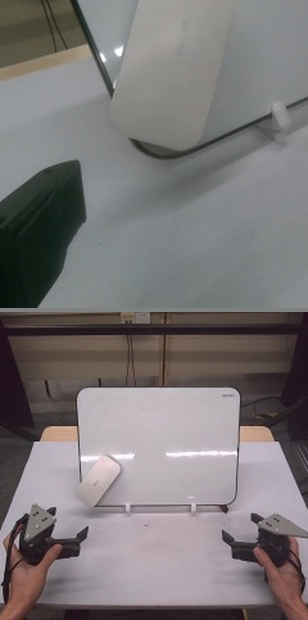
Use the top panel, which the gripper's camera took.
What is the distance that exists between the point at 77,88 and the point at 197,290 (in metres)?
0.268

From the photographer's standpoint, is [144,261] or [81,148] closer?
[144,261]

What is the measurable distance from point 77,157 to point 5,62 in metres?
1.267

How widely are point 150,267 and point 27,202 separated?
125 mm

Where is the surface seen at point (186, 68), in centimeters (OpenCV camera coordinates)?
(2.1, -5.3, 17.2)

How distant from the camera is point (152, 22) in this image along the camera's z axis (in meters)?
0.171

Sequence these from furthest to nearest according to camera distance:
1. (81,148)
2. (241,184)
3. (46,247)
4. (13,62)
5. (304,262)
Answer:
(13,62) → (81,148) → (241,184) → (304,262) → (46,247)

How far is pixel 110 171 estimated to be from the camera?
0.787 feet

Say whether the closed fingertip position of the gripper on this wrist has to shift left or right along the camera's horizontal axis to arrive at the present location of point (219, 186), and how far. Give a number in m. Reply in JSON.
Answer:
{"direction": "right", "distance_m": 0.030}

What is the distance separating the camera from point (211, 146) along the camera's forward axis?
24.1 centimetres

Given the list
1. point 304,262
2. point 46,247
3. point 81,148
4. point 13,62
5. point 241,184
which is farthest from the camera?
point 13,62

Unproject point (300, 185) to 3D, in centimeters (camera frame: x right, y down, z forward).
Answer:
(11.0, 2.4, 19.9)

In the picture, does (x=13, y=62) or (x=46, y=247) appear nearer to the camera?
(x=46, y=247)

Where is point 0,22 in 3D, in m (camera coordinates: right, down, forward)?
(-0.643, -0.556, 1.237)

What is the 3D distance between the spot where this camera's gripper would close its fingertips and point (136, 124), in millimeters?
73

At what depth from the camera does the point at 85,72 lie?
36.8 cm

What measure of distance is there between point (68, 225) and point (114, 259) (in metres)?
0.112

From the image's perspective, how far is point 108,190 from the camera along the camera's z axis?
8.80 inches

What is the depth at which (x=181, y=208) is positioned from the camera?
20.2 centimetres

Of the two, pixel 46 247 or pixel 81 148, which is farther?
pixel 81 148

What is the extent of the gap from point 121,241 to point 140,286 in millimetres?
34

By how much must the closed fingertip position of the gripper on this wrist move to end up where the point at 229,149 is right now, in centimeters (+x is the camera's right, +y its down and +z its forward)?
(4.4, -1.1, 12.3)

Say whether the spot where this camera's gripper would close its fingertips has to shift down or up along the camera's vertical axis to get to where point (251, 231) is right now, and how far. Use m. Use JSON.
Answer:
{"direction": "down", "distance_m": 0.044}

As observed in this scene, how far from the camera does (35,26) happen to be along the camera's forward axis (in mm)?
1293

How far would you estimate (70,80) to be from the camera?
359mm

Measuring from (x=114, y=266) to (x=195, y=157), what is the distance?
106 mm

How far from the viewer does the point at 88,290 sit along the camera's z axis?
17.3 cm
